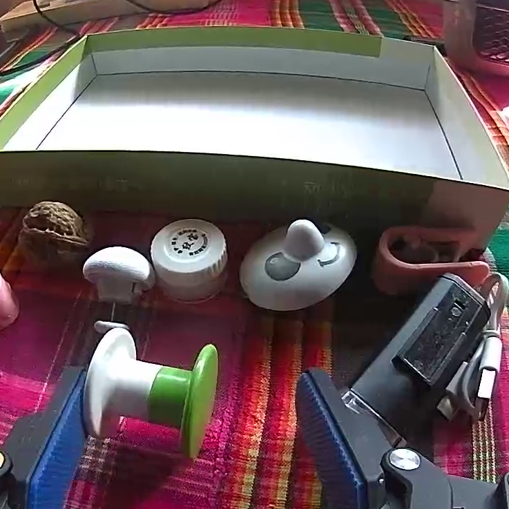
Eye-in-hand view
Prompt: Were the small white mushroom-shaped knob at pixel (119, 271) exchanged with an item placed at the very middle of the picture, in which direction, left or right, would the small white mushroom-shaped knob at pixel (119, 271) be carried?
Response: right

Prompt: Suppose the lens faces north horizontally: is the small white mushroom-shaped knob at pixel (119, 271) more to the east or west of the image centre?
Response: west

